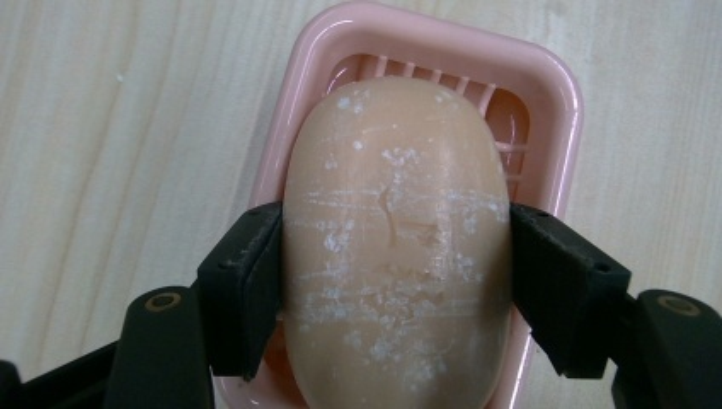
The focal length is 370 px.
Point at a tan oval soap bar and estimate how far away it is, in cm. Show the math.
Pixel: (397, 236)
Endpoints: (283, 243), (509, 243)
Apparent span = 509 - 283 = 226 px
Physical span ≈ 5.1 cm
Depth = focal length * physical span / apparent span = 370 * 5.1 / 226 = 8.3 cm
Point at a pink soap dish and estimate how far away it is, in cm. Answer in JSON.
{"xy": [366, 40], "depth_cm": 11.1}
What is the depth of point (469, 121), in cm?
8.4
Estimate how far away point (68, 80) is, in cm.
13.3
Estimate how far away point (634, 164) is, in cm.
13.5
